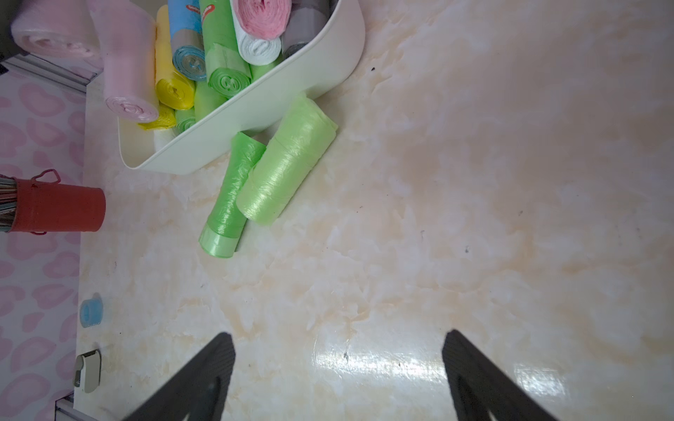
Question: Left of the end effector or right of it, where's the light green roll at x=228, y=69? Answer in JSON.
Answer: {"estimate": "left"}

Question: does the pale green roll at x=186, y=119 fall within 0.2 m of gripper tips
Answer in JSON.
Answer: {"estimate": false}

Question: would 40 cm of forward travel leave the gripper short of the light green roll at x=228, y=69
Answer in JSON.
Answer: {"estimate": false}

